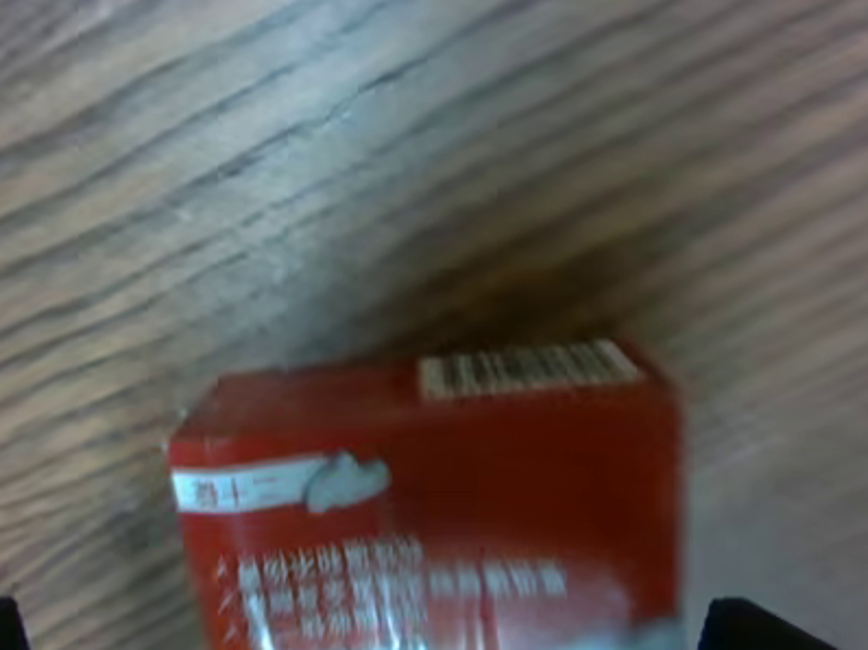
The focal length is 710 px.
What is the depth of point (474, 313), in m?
0.119
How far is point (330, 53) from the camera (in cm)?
11.0
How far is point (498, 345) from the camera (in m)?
0.119
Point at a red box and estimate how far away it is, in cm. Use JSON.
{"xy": [428, 500], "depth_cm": 9.8}
